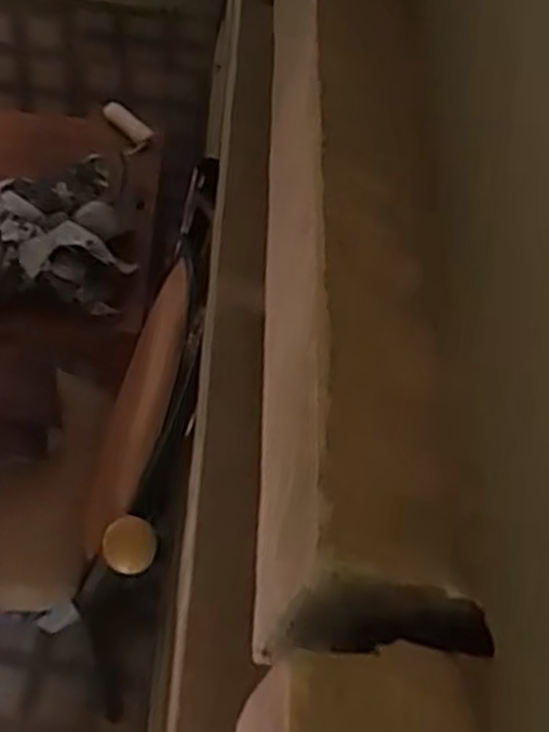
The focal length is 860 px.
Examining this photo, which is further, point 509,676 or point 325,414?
point 325,414

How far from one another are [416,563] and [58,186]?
1290 mm

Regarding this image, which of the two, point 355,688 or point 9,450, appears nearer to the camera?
point 355,688

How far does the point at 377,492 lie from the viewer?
0.626ft

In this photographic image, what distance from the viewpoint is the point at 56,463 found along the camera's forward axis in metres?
1.125

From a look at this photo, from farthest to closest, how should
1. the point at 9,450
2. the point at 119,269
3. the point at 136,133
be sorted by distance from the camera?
the point at 136,133
the point at 119,269
the point at 9,450

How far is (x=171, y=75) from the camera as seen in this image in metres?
1.706

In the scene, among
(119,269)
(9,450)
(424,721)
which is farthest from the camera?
(119,269)

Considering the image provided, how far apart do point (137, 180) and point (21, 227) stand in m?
0.290

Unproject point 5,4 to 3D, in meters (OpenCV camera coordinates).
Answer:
(-0.494, -0.665, 1.497)

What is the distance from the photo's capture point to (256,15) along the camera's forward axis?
750 mm

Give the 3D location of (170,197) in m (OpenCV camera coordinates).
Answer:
(-0.237, -0.383, 1.917)

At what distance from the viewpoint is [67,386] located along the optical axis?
1189 millimetres

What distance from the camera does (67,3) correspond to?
1.520 m

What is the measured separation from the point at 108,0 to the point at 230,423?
1.235m

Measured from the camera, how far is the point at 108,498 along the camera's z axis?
3.602 ft

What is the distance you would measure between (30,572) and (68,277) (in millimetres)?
416

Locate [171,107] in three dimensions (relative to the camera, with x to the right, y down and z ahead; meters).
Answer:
(-0.219, -0.549, 1.778)

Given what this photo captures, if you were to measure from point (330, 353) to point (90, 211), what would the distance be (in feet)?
3.735

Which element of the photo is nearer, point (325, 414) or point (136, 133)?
point (325, 414)

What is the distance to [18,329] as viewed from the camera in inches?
49.01

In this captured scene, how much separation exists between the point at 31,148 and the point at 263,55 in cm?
78.3

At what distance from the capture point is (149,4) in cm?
152.8
